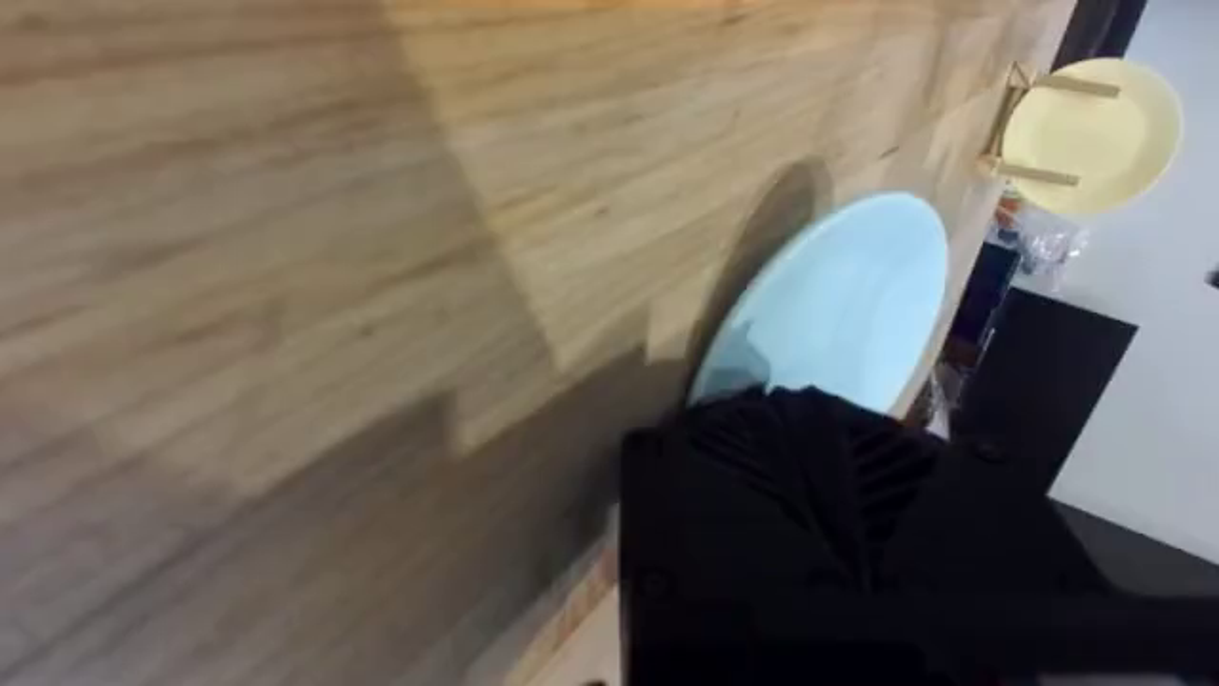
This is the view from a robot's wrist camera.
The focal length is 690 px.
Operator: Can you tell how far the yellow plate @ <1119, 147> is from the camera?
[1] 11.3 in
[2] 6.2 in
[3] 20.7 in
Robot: 3
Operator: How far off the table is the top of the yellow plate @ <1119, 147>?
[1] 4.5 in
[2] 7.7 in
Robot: 1
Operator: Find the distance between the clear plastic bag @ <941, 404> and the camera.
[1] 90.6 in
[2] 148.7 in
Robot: 1
